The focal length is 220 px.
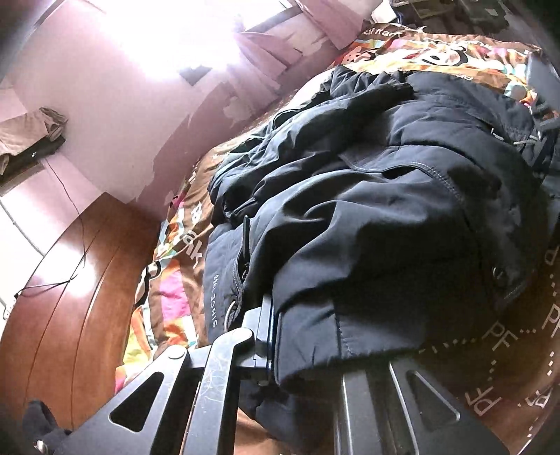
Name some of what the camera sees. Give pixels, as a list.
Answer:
- glossy wooden panel (70, 298)
- brown bedspread (507, 367)
- pink peeling wall (104, 104)
- thin cable (75, 209)
- big dark navy padded jacket (368, 182)

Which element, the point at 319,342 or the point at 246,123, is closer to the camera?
the point at 319,342

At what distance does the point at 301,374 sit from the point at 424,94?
404mm

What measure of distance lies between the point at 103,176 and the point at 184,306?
122.0cm

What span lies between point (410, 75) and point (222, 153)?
771 mm

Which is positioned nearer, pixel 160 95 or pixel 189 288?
pixel 189 288

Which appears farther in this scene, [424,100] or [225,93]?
[225,93]

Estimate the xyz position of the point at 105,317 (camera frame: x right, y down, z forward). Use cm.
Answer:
(-64.2, 30.0, 53.9)

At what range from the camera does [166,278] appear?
0.536 metres

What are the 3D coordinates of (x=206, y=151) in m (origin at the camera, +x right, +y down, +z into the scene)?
(-0.455, -0.510, 1.175)

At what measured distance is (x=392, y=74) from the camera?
0.970ft

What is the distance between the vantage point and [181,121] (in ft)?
3.398

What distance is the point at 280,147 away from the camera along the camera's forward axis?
308mm

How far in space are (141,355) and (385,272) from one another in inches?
24.11

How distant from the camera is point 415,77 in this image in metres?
0.259

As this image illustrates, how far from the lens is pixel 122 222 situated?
97.7 cm

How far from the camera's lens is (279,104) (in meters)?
0.959

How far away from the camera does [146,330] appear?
0.463m
